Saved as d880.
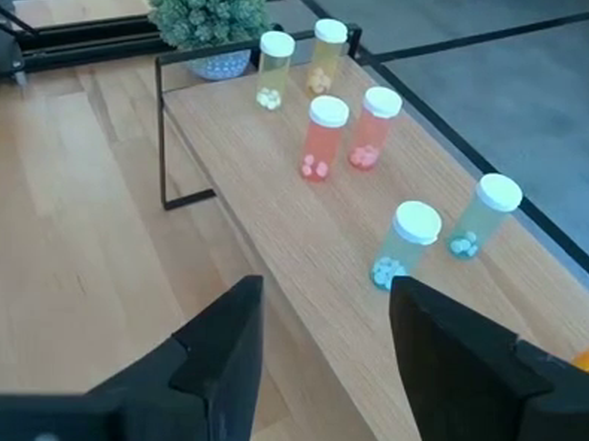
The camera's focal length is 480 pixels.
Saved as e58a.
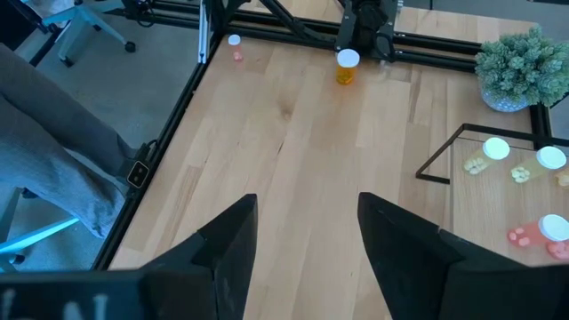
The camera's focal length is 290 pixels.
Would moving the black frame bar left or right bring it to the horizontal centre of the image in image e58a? left
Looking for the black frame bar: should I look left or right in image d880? left
